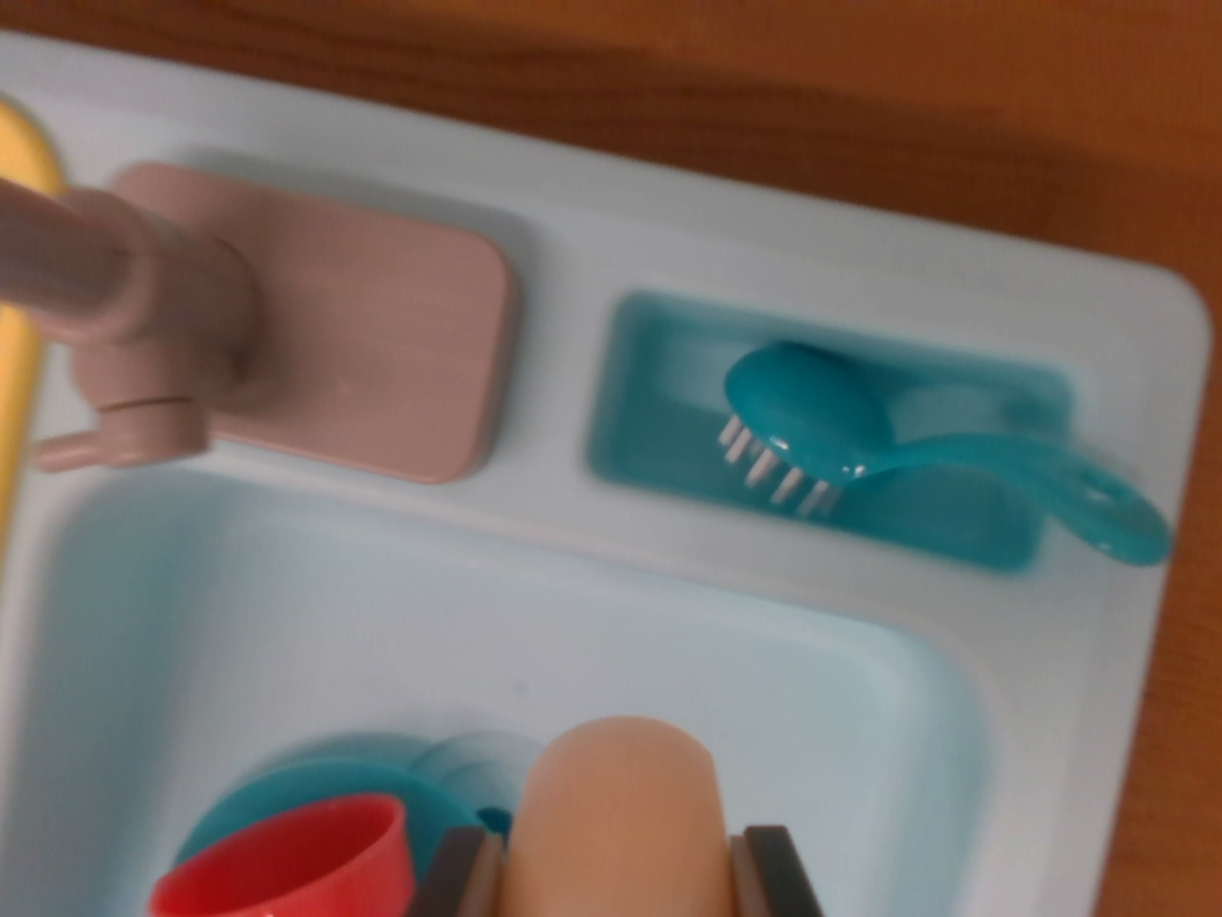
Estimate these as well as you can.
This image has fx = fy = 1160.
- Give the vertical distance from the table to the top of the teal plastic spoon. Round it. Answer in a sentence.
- Its top is 5 in up.
